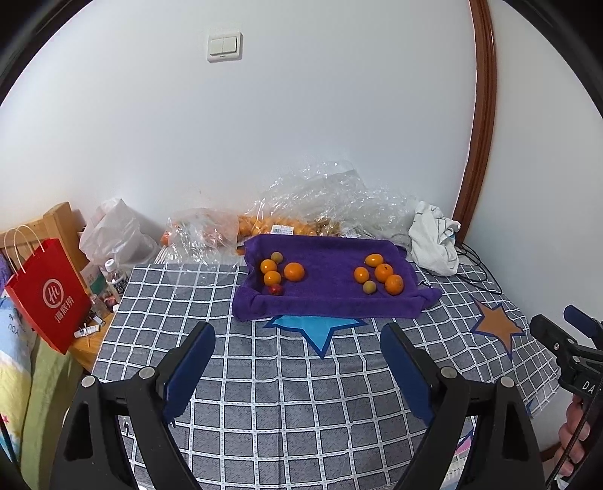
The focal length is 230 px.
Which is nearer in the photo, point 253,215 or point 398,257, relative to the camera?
point 398,257

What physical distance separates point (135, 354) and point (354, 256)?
0.504m

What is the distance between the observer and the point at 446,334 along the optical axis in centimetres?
36.1

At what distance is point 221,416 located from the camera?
0.244m

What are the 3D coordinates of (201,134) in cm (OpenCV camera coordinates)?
(-26.0, -34.3, 51.7)

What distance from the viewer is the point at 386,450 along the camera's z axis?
0.687 ft

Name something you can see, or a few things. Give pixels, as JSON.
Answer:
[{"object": "white round logo", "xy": [49, 297]}]

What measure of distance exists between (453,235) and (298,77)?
61.3 cm

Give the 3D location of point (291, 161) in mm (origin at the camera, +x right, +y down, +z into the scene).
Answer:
(-18, -273, 588)

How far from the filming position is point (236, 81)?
44.4 centimetres

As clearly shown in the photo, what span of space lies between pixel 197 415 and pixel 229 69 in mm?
721

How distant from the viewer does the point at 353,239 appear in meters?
0.552

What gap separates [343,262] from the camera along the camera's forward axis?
527mm

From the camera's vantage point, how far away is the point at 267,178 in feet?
2.000

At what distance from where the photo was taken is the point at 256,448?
0.216 m

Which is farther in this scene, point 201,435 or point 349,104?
point 349,104

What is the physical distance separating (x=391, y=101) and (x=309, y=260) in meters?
0.504

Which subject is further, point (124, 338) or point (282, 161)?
point (282, 161)
